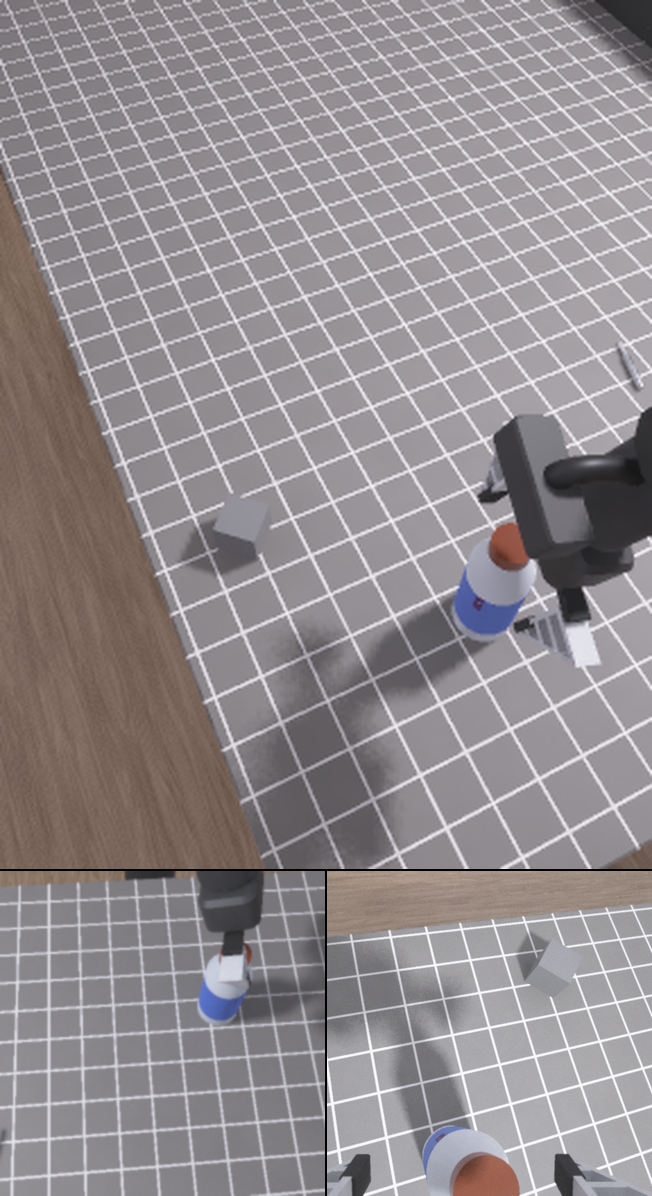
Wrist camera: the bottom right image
<question>Give me the fingertip distance to the block. (in centimeters) Just the number.</question>
<answer>21.0</answer>
